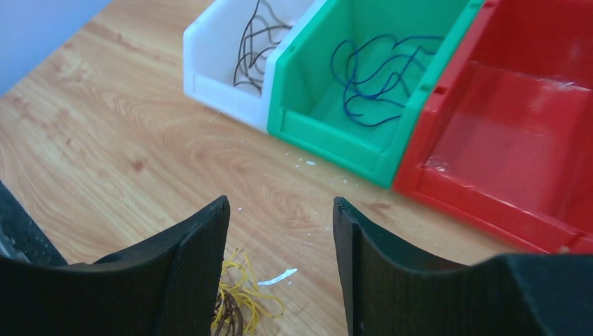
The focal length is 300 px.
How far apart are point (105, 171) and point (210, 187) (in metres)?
0.144

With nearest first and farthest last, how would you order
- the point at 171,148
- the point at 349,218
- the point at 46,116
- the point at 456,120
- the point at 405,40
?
the point at 349,218, the point at 456,120, the point at 405,40, the point at 171,148, the point at 46,116

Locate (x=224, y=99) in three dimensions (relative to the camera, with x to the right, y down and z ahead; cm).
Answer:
(-6.9, -6.7, 30.1)

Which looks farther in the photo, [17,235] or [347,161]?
[17,235]

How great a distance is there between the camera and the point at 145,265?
0.066 metres

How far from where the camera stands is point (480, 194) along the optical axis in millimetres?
193

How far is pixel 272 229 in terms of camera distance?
0.866 ft

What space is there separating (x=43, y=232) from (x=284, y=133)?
292mm

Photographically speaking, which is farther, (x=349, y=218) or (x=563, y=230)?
(x=563, y=230)

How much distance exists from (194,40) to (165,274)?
0.283 meters

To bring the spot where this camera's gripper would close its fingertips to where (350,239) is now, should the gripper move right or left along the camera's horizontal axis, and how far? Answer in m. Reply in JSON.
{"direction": "right", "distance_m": 0.025}

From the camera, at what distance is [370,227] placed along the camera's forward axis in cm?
10.2

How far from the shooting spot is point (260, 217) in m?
0.272

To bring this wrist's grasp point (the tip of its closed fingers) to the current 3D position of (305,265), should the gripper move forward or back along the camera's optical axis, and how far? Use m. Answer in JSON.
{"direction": "forward", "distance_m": 0.093}

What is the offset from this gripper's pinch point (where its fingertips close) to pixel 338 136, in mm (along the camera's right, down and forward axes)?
(41, -44, 91)

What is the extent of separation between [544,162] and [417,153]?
0.116 metres

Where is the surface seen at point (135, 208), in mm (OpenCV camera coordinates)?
(-165, 44, 311)

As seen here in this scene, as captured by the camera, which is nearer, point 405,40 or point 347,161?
point 347,161

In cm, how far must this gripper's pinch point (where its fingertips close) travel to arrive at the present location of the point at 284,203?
12.5

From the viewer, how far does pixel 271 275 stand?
0.804 feet

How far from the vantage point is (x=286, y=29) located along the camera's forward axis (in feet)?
1.259

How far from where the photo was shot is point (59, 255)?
311 mm

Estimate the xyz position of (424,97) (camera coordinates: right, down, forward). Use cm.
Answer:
(8.6, -4.5, 19.7)

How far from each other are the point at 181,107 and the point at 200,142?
0.218 feet

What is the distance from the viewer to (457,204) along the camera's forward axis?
20.2 cm

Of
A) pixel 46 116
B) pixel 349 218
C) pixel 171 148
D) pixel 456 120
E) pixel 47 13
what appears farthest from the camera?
pixel 47 13

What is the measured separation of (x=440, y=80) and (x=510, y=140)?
0.102m
